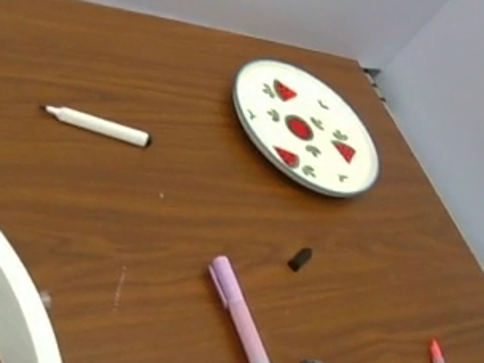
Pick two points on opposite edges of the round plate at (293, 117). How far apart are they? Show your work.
Actual size ≈ 20.6 cm
Edges: (242, 67), (365, 190)
Size in the image = √((365 - 242)² + (190 - 67)²) = 174 px
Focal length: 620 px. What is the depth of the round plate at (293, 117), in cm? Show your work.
Distance from the camera = focal length · actual size / size in the image = 620 · 20.6 / 174 = 73.4 cm
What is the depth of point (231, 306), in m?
0.530
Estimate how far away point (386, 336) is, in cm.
62.6
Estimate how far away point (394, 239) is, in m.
0.725
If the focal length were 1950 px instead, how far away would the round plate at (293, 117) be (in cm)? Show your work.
Distance from the camera = focal length · actual size / size in the image = 1950 · 20.6 / 174 = 230.9 cm
